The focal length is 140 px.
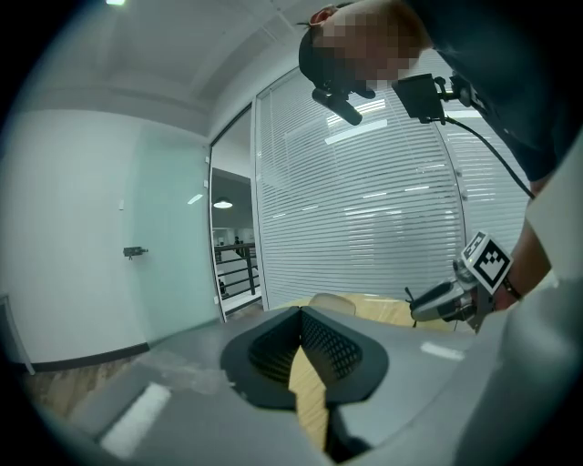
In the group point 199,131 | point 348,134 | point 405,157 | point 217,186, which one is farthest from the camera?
point 217,186

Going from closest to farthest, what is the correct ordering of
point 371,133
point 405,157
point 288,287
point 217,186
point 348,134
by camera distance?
point 405,157 → point 371,133 → point 348,134 → point 288,287 → point 217,186

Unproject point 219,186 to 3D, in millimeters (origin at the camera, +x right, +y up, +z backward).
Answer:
(-1328, 853, -2146)

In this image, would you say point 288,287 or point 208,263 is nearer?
point 288,287

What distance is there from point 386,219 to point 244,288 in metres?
2.237

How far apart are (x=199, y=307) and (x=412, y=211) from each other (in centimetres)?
193.0

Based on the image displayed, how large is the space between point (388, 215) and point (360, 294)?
14.27 inches

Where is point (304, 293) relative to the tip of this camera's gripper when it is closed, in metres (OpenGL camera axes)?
(0.042, -0.285, -0.639)

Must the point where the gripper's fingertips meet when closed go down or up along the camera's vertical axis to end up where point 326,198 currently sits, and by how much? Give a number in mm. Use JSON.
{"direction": "up", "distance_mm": 236}

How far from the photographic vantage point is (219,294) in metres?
1.453

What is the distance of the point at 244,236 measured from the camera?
93.76 inches

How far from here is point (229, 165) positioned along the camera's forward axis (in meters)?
1.936

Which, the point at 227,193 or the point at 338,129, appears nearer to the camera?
the point at 338,129

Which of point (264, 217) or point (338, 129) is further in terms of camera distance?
point (264, 217)

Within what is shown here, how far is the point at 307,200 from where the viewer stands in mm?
729

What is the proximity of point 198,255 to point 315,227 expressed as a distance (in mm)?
1340

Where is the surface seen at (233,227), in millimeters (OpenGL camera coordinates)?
(-1066, 131, -2223)

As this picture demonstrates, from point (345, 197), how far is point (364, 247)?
25.1 centimetres

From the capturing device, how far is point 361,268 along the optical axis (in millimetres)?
591

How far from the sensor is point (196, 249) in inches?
51.02

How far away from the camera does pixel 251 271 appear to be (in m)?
2.236

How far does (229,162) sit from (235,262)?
1.619m

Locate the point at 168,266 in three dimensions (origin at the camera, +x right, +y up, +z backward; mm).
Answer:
(-1244, -310, -1044)

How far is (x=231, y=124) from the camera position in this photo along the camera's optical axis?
1184mm

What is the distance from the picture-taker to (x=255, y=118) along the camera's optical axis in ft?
3.080

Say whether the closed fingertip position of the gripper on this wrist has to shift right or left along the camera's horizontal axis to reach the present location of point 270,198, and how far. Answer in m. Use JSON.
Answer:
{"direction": "left", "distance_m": 0.175}

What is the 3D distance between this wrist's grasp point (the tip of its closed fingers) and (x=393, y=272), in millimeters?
583
